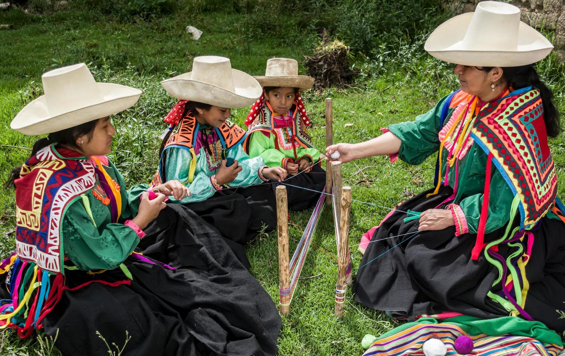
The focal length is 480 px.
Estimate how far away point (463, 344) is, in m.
2.82
